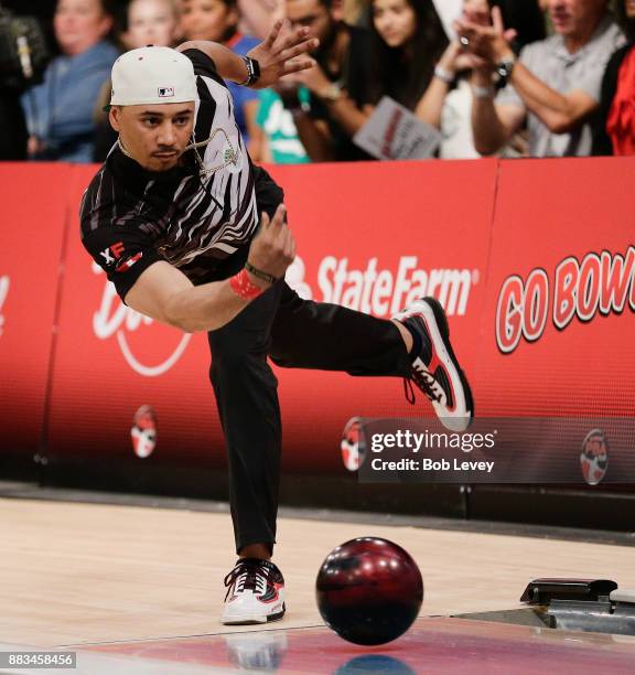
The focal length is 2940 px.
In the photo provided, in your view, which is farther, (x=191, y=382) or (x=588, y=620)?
(x=191, y=382)

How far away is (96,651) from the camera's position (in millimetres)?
8773

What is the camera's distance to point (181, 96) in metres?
9.80

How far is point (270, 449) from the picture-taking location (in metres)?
10.6

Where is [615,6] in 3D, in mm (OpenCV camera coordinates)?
(1660, -1844, 16391)

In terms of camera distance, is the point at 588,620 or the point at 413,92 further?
the point at 413,92

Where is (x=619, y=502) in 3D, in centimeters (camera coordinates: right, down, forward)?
(148, 81, 1446)

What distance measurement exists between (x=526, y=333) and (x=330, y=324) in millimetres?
3210

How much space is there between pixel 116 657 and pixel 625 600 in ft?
6.98

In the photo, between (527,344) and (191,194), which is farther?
(527,344)

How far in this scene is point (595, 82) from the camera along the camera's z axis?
16.3 m

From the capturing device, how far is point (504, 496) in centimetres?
1520

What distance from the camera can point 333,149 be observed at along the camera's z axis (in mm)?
18687

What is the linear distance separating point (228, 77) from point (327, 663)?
3900 millimetres

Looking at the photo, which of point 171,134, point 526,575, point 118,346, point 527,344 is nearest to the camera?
point 171,134

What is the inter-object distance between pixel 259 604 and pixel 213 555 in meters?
3.47

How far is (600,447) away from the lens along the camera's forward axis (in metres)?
14.4

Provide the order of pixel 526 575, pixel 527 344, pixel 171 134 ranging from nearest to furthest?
pixel 171 134
pixel 526 575
pixel 527 344

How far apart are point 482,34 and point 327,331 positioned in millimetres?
4982

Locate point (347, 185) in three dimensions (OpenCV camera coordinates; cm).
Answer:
(17, -85, 1652)

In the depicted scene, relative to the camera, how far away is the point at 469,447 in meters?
15.1

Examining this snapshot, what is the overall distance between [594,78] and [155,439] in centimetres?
342

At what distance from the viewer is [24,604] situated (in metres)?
10.7
